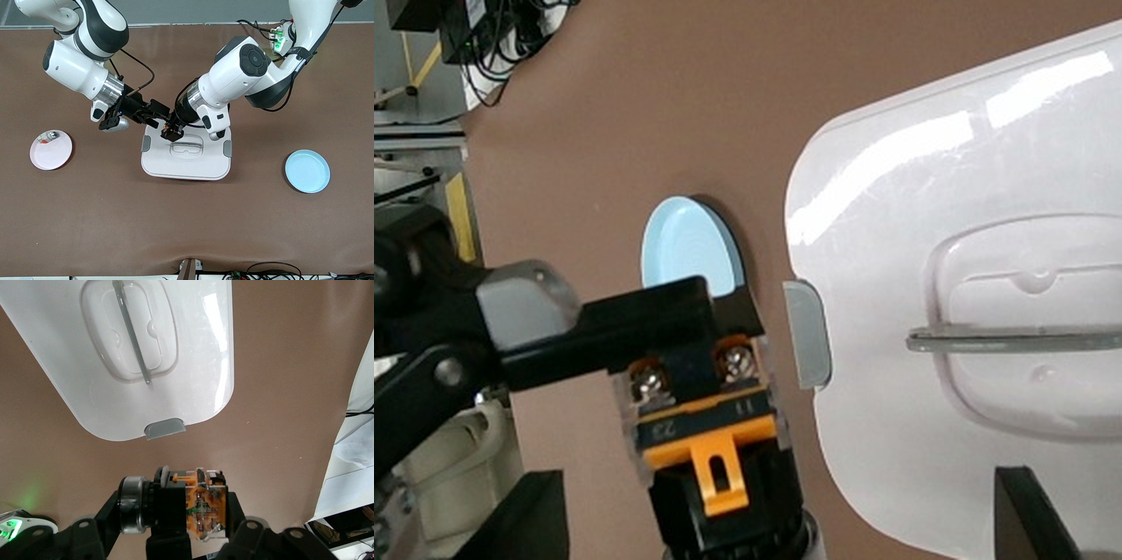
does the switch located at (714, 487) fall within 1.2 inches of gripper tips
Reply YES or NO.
YES

